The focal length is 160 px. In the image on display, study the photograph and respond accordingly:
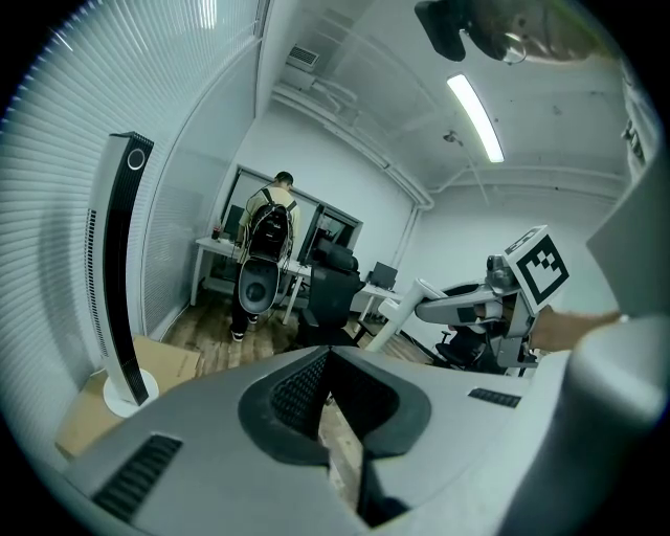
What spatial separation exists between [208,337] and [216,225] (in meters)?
1.51

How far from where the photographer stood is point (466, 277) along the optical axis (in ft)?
7.41

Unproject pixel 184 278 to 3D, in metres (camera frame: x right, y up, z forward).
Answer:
(-1.543, -0.092, 1.303)

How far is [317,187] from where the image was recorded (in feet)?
7.60

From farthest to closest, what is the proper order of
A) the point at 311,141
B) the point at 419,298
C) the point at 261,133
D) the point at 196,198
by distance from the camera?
1. the point at 311,141
2. the point at 261,133
3. the point at 196,198
4. the point at 419,298

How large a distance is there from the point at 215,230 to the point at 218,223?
1.430 ft

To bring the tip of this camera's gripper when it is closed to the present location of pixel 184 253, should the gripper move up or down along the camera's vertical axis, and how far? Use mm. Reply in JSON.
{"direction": "up", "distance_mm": 209}

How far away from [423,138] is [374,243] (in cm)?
213.2

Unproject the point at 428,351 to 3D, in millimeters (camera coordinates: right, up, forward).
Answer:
(1811, -1523, 2510)

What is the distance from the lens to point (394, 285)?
3559 mm

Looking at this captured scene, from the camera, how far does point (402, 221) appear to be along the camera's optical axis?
3182 mm

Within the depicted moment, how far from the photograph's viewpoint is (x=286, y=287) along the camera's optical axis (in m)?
2.51

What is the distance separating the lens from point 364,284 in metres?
2.00

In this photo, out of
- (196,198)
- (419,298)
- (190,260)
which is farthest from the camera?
(190,260)

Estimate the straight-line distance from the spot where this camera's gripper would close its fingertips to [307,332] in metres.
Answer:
1.23

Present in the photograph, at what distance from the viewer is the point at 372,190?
2.69 metres

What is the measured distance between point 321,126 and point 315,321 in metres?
2.82

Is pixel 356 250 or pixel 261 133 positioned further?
pixel 356 250

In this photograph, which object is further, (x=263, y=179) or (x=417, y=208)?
(x=417, y=208)

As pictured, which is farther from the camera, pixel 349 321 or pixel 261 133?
pixel 349 321

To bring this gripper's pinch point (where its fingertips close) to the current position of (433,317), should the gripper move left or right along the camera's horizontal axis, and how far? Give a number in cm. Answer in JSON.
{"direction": "right", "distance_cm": 12.1}

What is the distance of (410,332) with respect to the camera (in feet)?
9.66

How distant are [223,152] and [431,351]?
4165mm

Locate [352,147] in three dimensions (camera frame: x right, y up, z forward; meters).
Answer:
(0.345, 2.110, 2.295)

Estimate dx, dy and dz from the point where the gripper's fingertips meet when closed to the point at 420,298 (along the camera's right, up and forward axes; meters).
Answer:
(0.112, 0.014, 0.088)

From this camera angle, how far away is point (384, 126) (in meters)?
2.08

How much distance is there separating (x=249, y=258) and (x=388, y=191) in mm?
2839
